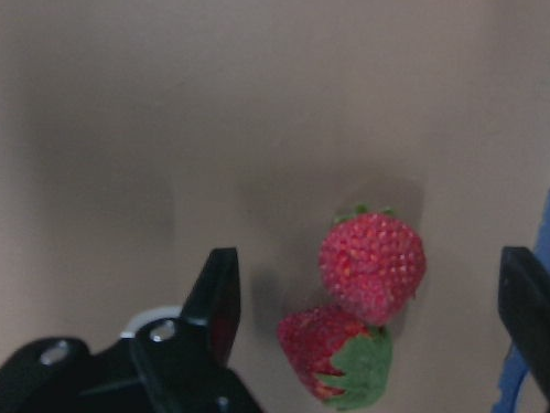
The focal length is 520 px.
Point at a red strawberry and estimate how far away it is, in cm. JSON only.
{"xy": [370, 257], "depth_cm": 14.3}
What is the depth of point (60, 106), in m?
0.149
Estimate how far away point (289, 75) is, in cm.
14.7
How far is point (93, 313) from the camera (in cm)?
17.3
